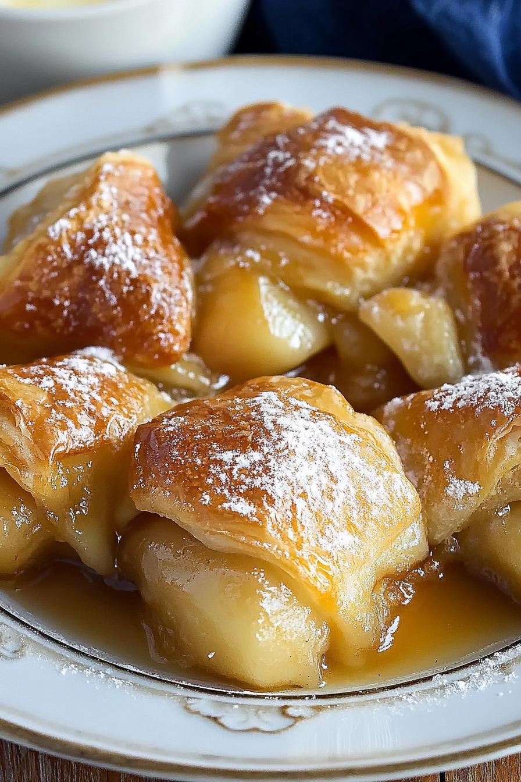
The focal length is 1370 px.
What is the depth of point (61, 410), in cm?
32.0
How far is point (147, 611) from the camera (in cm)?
32.3
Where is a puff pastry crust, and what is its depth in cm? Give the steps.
Position in the image: (338, 204)
Edge pixels: (184, 223), (474, 188)
Apparent size = sqrt((474 - 184)^2 + (223 - 188)^2) = 292 px
Real size ≈ 8.0 cm
Depth = focal length * real size / apparent size = 1370 * 8.0 / 292 = 37.5 cm
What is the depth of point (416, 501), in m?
0.318
